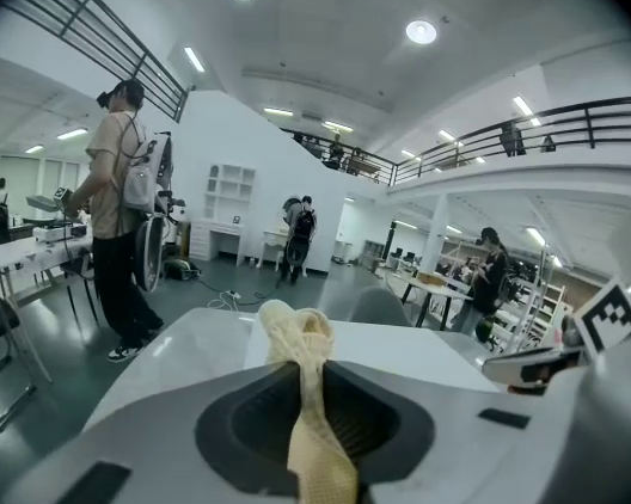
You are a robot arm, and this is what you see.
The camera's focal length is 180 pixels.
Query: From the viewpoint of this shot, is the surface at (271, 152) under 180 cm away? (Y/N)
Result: N
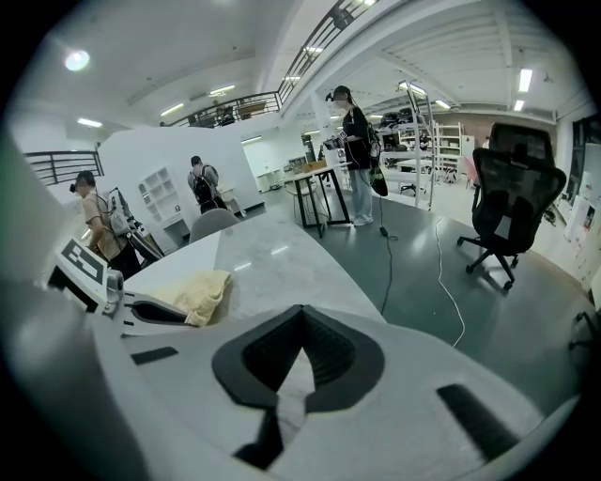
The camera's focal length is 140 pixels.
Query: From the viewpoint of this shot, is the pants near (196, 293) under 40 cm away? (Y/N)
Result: Y
